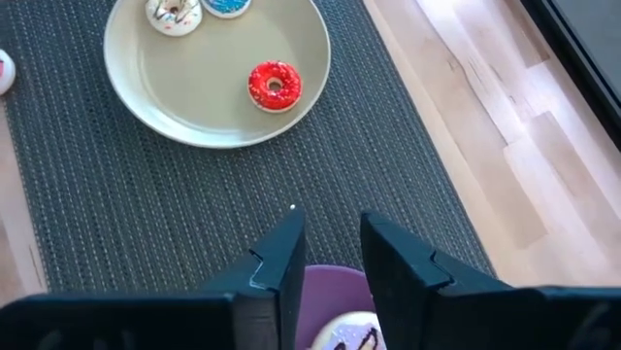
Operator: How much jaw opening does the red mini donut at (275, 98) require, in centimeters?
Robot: 5 centimeters or so.
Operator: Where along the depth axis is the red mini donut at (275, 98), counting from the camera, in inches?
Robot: Roughly 11 inches from the viewpoint.
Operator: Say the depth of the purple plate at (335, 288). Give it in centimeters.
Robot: Looks like 26 centimeters.
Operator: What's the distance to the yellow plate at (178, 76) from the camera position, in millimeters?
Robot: Around 291 millimeters.
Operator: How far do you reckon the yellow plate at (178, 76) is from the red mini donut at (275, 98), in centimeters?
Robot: Around 9 centimeters.
